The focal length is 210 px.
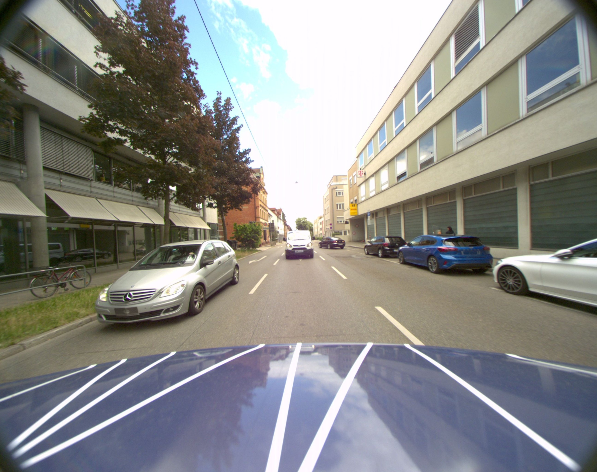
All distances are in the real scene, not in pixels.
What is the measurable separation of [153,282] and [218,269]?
69.6 inches

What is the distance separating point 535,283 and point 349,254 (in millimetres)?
12969

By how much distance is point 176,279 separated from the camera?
14.4 ft

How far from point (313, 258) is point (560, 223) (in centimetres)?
1142

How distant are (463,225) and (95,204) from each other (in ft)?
65.3

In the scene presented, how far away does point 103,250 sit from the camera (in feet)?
51.4

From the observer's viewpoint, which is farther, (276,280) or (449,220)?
(449,220)

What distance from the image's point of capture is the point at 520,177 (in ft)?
28.8

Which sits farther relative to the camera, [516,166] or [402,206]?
[402,206]

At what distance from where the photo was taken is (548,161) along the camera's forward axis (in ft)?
24.4

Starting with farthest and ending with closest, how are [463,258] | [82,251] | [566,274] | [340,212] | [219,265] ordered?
[340,212] > [82,251] > [463,258] > [219,265] > [566,274]

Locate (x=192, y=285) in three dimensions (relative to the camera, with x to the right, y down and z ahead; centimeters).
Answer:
(-226, 99, 441)

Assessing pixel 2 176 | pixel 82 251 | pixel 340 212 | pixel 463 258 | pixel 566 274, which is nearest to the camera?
pixel 566 274

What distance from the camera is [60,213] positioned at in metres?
10.2

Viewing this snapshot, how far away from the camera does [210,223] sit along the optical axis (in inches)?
1084

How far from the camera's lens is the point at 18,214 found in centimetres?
719

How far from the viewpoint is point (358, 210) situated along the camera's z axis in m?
29.2

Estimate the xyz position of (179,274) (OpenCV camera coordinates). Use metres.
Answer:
(-2.56, 0.77, 4.48)

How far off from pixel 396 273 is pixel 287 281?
14.8 feet

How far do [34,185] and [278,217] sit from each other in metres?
70.0

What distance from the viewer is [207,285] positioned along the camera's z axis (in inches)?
199

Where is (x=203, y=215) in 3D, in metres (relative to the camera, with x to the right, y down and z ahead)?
(-10.60, -2.50, 23.04)
